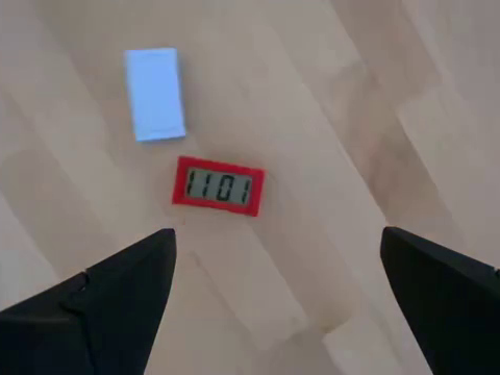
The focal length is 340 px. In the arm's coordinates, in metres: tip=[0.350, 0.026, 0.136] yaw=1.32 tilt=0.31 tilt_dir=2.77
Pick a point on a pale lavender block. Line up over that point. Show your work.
Pale lavender block: pixel (153, 93)
Where the gripper would land: (258, 202)
Error right in the picture ≈ -0.073 m
Error up in the picture ≈ 0.077 m
Picture right, in the arm's axes = (cos(yaw), sin(yaw)) = (cos(1.32), sin(1.32)) = (0.248, 0.969)
Picture up, in the arm's axes = (-sin(yaw), cos(yaw)) = (-0.969, 0.248)
Move = error right · picture right + error up · picture up = -0.073 · (0.248, 0.969) + 0.077 · (-0.969, 0.248) = (-0.093, -0.052) m
Target = tip + move = (0.350, 0.026) + (-0.093, -0.052) = (0.257, -0.026) m
Distance to move = √((-0.093)² + (-0.052)²) = 0.107 m
Lined up already (within 0.02 m)? 0.107 ≥ 0.02, so no
